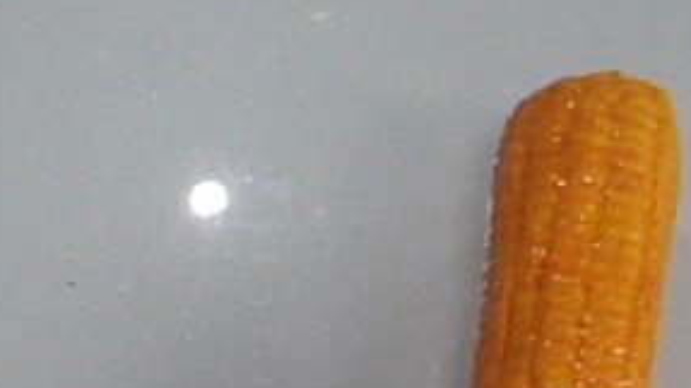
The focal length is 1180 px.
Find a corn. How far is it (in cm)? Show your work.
Position in the image: (586, 179)
Endpoints: (483, 325), (655, 344)
Span in the image = sqrt((655 - 483)**2 + (344 - 325)**2) = 173 px
Actual span ~ 3.8 cm
Distance = focal length * actual span / span in the image = 1180 * 3.8 / 173 = 25.9 cm
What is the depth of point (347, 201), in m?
0.334
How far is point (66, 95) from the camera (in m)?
0.363
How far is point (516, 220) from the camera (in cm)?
28.0
